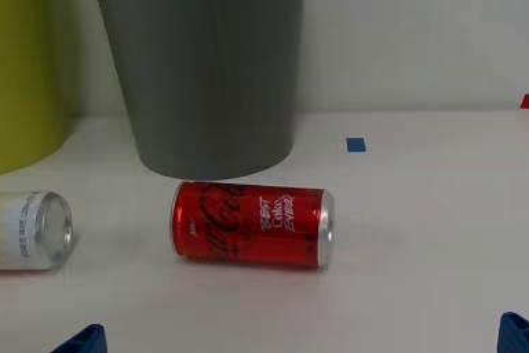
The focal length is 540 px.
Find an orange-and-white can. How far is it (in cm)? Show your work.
Pixel: (21, 230)
Opposite edges: (23, 193), (25, 272)
Apparent size = sqrt((25 - 23)^2 + (272 - 193)^2) = 79 px
True size: about 5.3 cm
Depth = focal length * true size / apparent size = 540 * 5.3 / 79 = 36.2 cm
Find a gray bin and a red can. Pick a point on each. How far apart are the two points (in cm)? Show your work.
Gray bin: at (201, 32), depth: about 43.2 cm
Red can: at (252, 225), depth: about 35.1 cm
Gap in the image plane: about 15.5 cm
Depth gap = 43.2 - 35.1 = 8.1 cm
Distance = sqrt(gap in the image plane^2 + depth gap^2) = sqrt(15.5^2 + 8.1^2) = 17.5 cm
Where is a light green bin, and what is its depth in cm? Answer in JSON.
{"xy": [13, 39], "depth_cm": 47.7}
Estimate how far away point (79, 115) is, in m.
0.661
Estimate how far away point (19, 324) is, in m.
0.323
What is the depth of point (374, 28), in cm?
62.8
